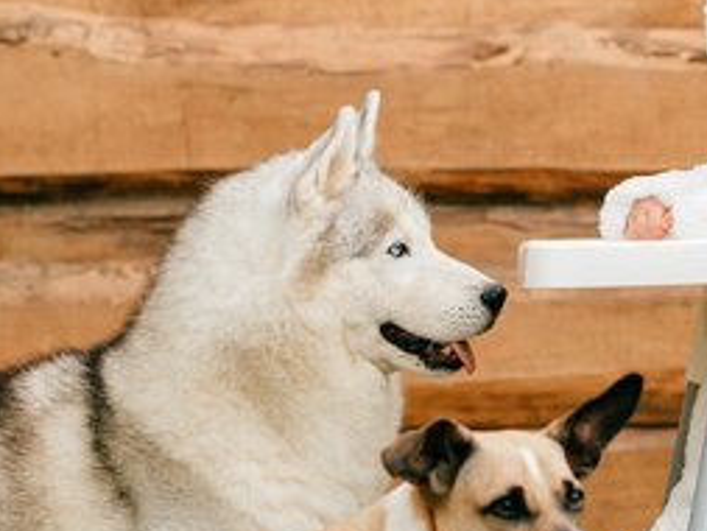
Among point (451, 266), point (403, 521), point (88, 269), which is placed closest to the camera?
point (403, 521)

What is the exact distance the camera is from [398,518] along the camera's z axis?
3.58m

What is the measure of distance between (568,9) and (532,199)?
0.40 m

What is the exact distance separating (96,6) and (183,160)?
361 mm

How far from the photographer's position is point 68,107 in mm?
4906

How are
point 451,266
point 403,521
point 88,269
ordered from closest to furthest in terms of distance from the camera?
1. point 403,521
2. point 451,266
3. point 88,269

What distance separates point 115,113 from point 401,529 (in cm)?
161

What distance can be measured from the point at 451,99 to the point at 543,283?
5.65 ft

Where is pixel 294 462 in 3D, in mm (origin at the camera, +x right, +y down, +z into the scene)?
(-102, 342, 4141)

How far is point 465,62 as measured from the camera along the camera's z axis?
16.1 ft

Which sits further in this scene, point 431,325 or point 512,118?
point 512,118

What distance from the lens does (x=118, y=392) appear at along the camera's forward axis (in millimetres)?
4250

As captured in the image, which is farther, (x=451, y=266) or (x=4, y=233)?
(x=4, y=233)

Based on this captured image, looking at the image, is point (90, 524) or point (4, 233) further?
point (4, 233)

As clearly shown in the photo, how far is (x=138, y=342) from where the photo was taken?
427 cm

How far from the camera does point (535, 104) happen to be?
4.93 metres

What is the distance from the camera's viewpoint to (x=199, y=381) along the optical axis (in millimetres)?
4179

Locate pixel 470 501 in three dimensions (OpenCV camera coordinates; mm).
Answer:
(172, 346, 3480)

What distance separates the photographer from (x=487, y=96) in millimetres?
4921

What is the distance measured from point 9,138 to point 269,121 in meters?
0.53

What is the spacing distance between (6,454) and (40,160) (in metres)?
0.87

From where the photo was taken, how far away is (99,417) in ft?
14.0

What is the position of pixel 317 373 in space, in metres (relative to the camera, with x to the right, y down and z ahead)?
(-0.06, 0.19, 4.16)
